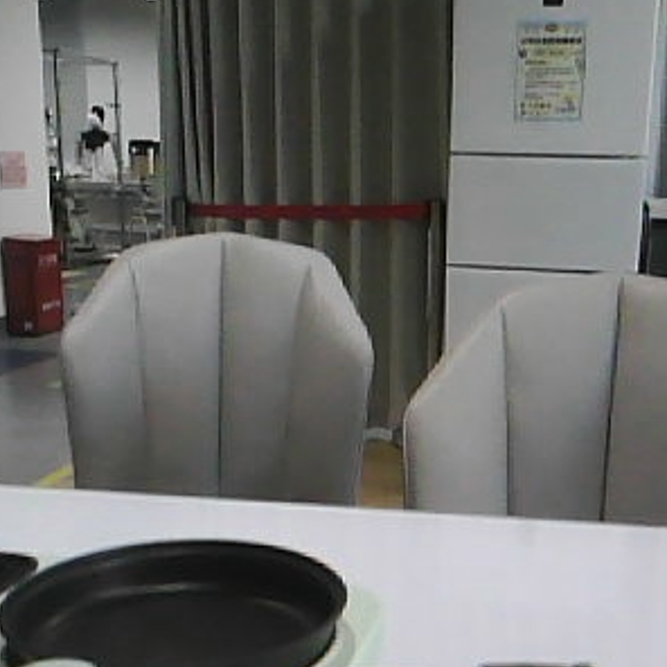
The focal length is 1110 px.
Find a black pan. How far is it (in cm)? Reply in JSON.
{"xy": [188, 623], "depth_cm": 56.6}
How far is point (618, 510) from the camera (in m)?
1.363
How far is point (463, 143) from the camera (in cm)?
326.0
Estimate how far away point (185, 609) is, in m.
0.582
